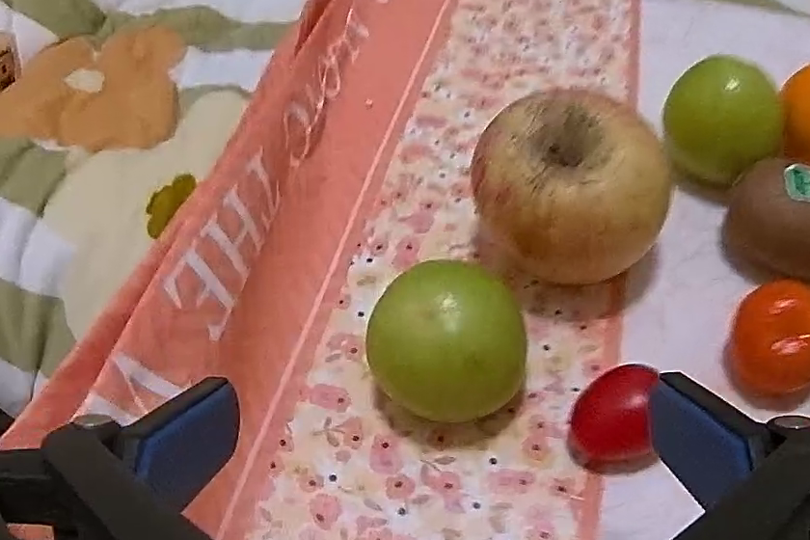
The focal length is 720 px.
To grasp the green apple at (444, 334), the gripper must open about 51 millimetres.
